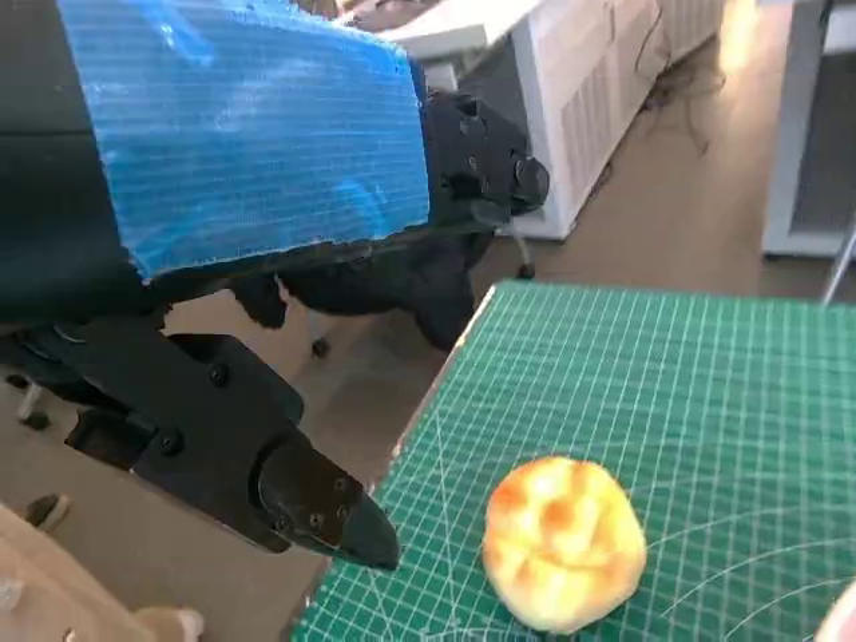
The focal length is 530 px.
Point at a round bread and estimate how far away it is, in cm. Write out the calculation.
Pixel: (562, 542)
Edges: (488, 581), (630, 503)
Span in pixels = sqrt((630 - 488)^2 + (581 - 503)^2) = 162 px
Real span ≈ 7.6 cm
Distance = focal length * real span / span in pixels = 530 * 7.6 / 162 = 24.9 cm
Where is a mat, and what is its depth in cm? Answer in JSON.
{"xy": [669, 388], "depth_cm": 33.3}
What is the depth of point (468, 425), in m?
0.353
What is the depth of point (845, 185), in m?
1.180
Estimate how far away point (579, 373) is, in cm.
36.1
